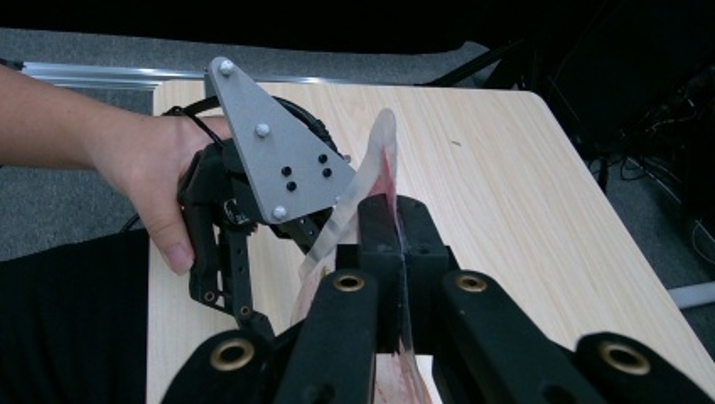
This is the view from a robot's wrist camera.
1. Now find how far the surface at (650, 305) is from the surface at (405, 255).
0.528 m
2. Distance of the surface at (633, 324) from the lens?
0.432 m
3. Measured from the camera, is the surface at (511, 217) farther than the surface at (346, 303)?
Yes
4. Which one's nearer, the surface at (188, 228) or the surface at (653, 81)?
The surface at (188, 228)
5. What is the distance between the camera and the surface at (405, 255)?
0.080 m
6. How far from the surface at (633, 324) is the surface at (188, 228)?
0.498 m
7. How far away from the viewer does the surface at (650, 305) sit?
0.453 m
